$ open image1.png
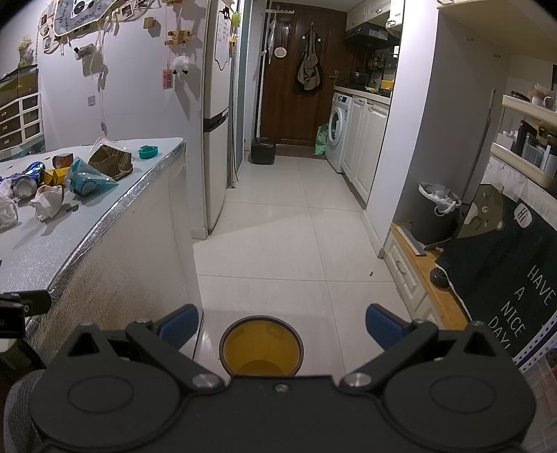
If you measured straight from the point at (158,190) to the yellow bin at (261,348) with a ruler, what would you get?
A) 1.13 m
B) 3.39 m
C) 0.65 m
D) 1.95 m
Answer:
C) 0.65 m
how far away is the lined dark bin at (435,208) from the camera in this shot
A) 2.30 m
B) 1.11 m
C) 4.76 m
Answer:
B) 1.11 m
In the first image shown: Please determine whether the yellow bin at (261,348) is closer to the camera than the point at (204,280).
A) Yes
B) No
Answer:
A) Yes
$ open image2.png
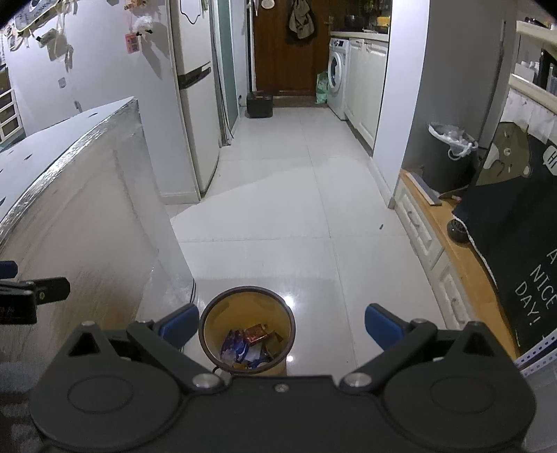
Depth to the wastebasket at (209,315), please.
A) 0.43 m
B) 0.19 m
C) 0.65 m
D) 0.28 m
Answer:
C) 0.65 m
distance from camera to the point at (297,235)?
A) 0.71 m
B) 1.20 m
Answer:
B) 1.20 m
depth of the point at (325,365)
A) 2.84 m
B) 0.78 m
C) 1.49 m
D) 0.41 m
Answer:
B) 0.78 m
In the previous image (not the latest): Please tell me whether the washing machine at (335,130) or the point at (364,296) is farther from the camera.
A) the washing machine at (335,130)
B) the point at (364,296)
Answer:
A) the washing machine at (335,130)
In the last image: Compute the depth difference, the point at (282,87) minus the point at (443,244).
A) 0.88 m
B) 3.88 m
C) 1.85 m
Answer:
C) 1.85 m
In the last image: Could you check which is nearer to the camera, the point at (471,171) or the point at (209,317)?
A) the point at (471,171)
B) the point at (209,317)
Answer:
B) the point at (209,317)
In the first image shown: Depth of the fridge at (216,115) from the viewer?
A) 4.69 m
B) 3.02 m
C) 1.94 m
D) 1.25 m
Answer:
D) 1.25 m
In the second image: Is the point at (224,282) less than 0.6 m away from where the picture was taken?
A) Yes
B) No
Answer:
B) No
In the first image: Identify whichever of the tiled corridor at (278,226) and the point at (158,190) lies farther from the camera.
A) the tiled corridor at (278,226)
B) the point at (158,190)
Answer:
A) the tiled corridor at (278,226)
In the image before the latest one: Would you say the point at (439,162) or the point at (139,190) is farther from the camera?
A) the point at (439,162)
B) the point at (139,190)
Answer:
A) the point at (439,162)
